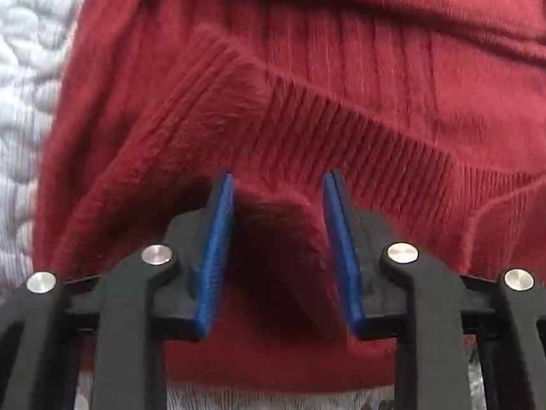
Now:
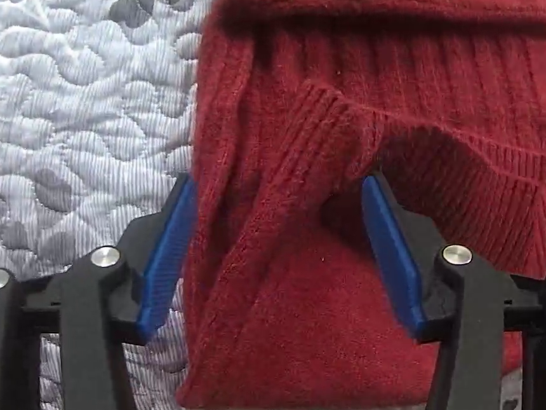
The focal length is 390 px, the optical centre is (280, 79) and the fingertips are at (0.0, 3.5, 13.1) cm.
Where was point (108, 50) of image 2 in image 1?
out of view
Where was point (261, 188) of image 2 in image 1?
[130, 134]
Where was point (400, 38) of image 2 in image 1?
[297, 7]
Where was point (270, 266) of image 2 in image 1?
[126, 222]
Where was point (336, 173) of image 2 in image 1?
[213, 131]
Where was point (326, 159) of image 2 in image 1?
[203, 115]
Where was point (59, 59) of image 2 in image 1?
out of view
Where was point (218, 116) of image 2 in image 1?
[92, 52]
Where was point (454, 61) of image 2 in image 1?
[351, 40]
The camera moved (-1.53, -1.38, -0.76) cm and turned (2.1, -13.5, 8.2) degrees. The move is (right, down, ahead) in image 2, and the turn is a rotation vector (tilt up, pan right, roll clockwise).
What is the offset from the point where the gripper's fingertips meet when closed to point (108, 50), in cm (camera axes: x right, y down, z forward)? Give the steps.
In image 1: out of view, so can't triangulate
Estimated depth ≈ 19.0 cm
Right of the camera ≈ -9.0 cm
Down from the camera ≈ -1.5 cm
From the fingertips = (right, down, depth) - fingertips = (-9.0, -1.5, 19.0) - (0.0, 3.5, 13.1) = (-9.0, -5.0, 5.9) cm
Is that point where the fingertips would close? no
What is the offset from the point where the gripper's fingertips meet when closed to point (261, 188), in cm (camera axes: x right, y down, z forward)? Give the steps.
In image 1: (130, 134)
Lens distortion: small
Corrected for the turn = (130, 134) rotated by (-2.1, 13.5, -8.2) degrees = (237, 159)
Disparity in y = 159 - 188 = -29 px
Pixels from centre = 159 - 79 = 80 px
Depth = (focal length * move down - pixels from centre * move ahead) / disparity = (390 * (-1.38) - 80 * (-0.76)) / (-29) = (-538.2 - (-60.8)) / (-29) = -477.4 / (-29) = 16.5 cm
Right of the camera = (x - centre x) * depth / focal length = (261 - 280) * 16.5 / 390 = -0.8 cm
Down from the camera = (y - centre y) * depth / focal length = (188 - 79) * 16.5 / 390 = 4.6 cm
From the fingertips = (right, down, depth) - fingertips = (-0.8, 4.6, 16.5) - (0.0, 3.5, 13.1) = (-0.8, 1.1, 3.4) cm
Is that point where the fingertips would close? no
